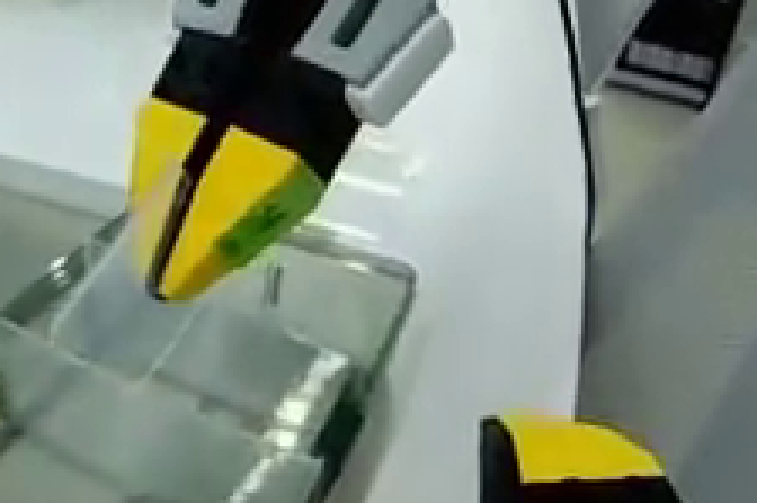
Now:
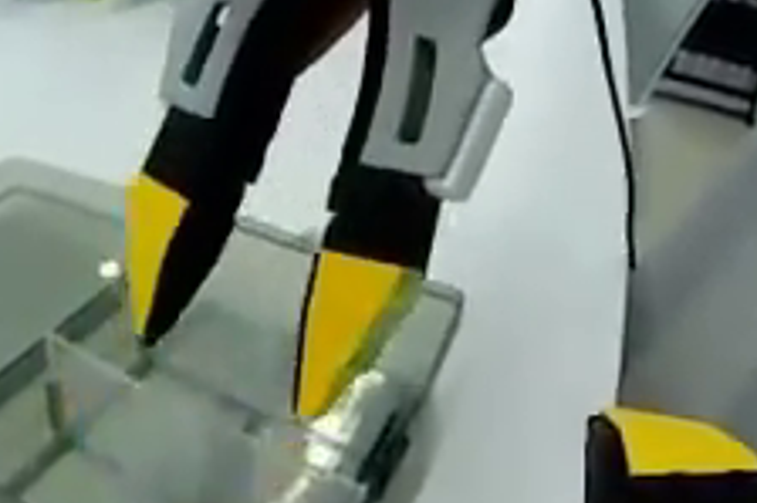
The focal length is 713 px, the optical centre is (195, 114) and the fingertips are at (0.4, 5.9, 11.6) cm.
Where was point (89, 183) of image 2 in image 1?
[35, 171]
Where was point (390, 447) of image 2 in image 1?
[343, 426]
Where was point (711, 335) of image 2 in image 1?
[674, 312]
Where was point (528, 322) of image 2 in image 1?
[485, 298]
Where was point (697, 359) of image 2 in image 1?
[660, 337]
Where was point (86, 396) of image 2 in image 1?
[33, 381]
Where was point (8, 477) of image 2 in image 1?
out of view
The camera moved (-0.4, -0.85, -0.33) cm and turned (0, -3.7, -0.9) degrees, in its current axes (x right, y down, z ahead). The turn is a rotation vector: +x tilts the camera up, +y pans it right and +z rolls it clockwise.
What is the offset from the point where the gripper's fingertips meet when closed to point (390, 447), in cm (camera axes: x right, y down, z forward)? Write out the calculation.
Same point in image 1: (343, 426)
Lens distortion: too large to triangulate
Estimated depth ≈ 19.2 cm
Right of the camera ≈ 5.9 cm
Down from the camera ≈ 10.0 cm
From the fingertips = (right, down, depth) - fingertips = (5.9, 10.0, 19.2) - (0.4, 5.9, 11.6) = (5.5, 4.1, 7.6) cm
Between the fingers? no
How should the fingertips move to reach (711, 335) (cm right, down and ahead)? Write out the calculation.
Same point in image 1: (674, 312)
Lens distortion: too large to triangulate
Estimated depth ≈ 24.3 cm
Right of the camera ≈ 22.8 cm
Down from the camera ≈ 9.8 cm
From the fingertips = (right, down, depth) - fingertips = (22.8, 9.8, 24.3) - (0.4, 5.9, 11.6) = (22.4, 3.9, 12.7) cm
Between the fingers? no
